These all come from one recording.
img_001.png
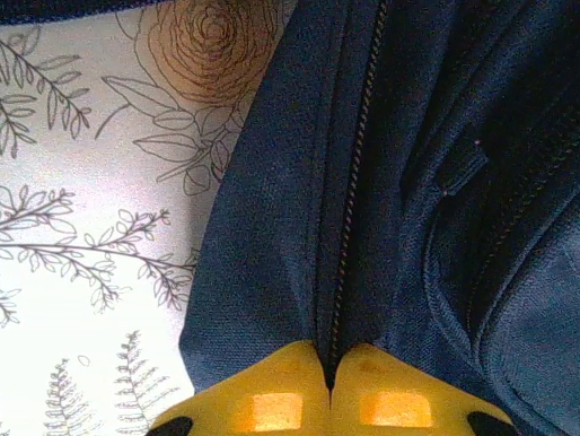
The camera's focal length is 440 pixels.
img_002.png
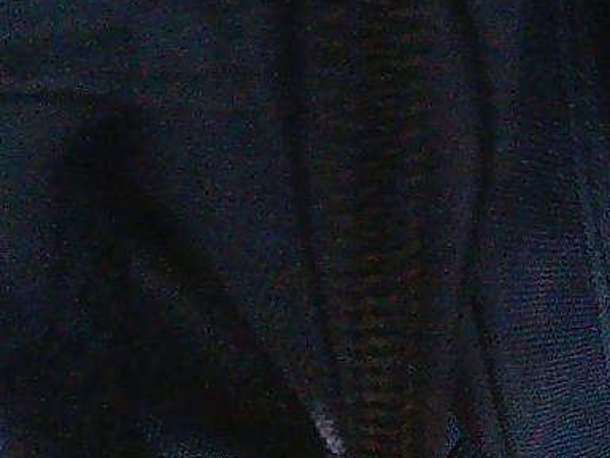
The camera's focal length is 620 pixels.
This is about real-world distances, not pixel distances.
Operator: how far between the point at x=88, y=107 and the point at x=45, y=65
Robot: Best guess: 0.9 cm.
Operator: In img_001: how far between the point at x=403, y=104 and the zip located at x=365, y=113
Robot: Roughly 1.1 cm in a straight line.
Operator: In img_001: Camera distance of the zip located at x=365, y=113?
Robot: Estimated at 9.5 cm.
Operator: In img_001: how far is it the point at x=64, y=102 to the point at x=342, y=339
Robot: About 8.3 cm apart.
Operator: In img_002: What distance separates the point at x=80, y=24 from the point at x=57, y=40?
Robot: It's about 0.4 cm.
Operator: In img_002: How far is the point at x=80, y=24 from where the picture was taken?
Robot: 10.0 cm or so.
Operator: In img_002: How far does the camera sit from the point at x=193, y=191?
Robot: 10.3 cm from the camera.
